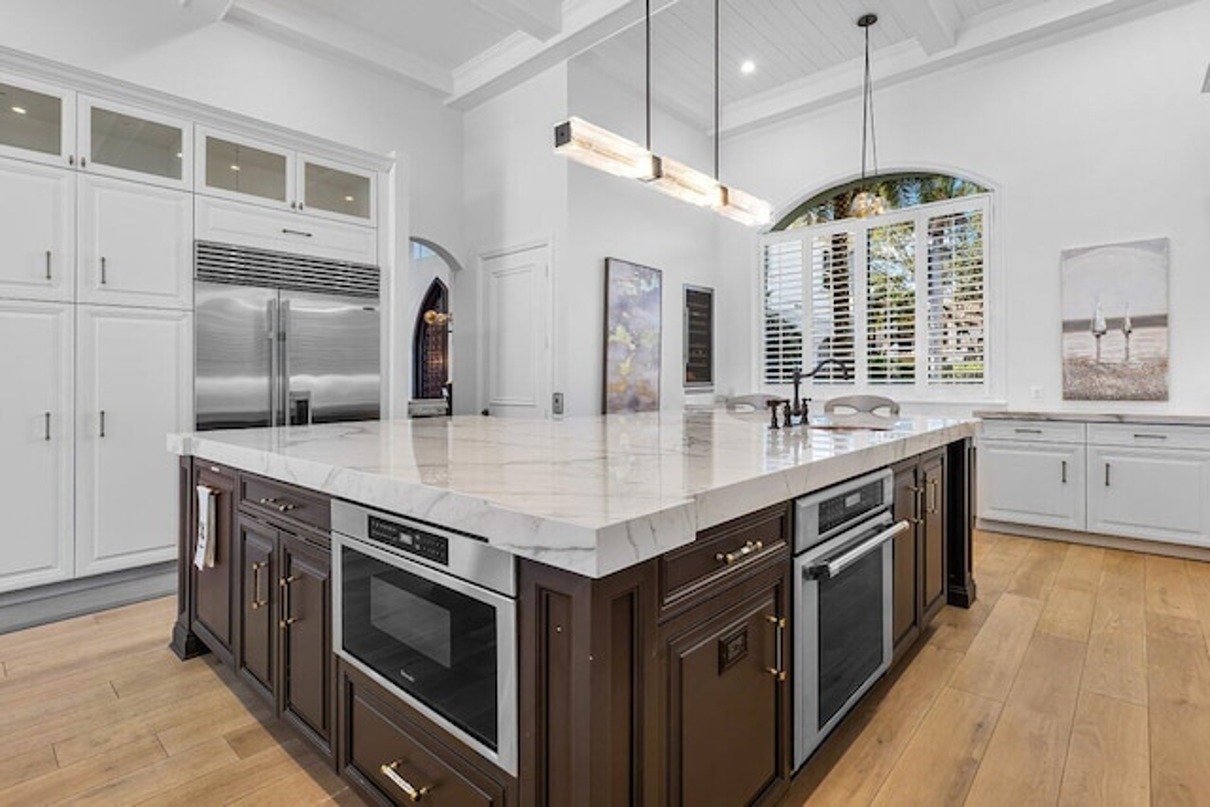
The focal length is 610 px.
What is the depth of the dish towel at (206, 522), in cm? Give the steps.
Edges: (206, 485), (203, 570)
True size ≈ 29.6 cm
Size in the image = √((206 − 203)² + (570 − 485)²) = 85 px
Depth = focal length × true size / size in the image = 610 × 29.6 / 85 = 212.4 cm
